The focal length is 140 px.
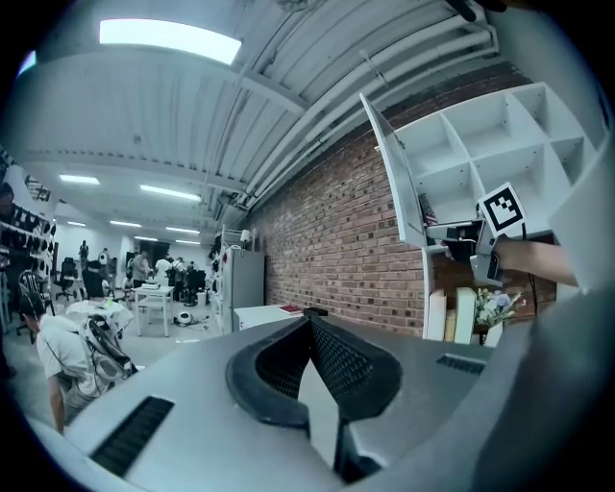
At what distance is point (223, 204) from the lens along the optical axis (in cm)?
285.9

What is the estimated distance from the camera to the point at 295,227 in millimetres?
1765

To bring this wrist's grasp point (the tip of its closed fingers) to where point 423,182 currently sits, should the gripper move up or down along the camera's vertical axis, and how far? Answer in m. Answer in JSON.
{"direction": "up", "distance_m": 0.343}

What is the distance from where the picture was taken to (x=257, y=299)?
2.049 meters

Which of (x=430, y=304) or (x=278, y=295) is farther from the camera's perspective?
(x=278, y=295)

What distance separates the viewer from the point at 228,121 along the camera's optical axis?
130.9 centimetres

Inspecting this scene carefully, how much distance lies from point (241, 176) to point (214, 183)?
513 mm

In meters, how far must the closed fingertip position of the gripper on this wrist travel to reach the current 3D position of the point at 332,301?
1.197

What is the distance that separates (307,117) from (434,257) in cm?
146.6

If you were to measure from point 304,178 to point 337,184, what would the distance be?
0.630 m

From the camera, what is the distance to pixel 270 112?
1296 millimetres

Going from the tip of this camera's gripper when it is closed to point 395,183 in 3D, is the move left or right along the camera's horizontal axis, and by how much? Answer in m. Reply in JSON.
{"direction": "right", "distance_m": 0.222}

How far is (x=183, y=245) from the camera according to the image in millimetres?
3943

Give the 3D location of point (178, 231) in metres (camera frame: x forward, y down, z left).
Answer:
(3.855, -0.442, 4.340)

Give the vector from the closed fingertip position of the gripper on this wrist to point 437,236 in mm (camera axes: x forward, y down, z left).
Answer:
(123, -68, -246)

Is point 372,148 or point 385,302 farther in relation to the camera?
point 372,148

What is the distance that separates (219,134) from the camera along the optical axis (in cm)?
147.3

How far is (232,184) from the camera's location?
8.155 ft

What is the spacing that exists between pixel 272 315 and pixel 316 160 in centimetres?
180.1

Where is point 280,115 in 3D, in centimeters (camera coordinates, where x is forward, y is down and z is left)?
(134.6, -149.4, 34.0)

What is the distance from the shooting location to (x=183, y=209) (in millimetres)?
3249

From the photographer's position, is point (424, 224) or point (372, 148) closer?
point (424, 224)

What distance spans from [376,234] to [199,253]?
17.546 feet

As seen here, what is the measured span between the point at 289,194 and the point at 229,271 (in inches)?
54.22

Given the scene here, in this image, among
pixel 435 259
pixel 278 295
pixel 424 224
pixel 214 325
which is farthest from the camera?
pixel 214 325

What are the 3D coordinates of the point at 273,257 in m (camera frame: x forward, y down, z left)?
(2.139, 0.190, 0.540)

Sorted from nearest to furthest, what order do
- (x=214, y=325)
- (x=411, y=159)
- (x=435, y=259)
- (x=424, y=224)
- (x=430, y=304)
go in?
(x=430, y=304) < (x=424, y=224) < (x=435, y=259) < (x=411, y=159) < (x=214, y=325)
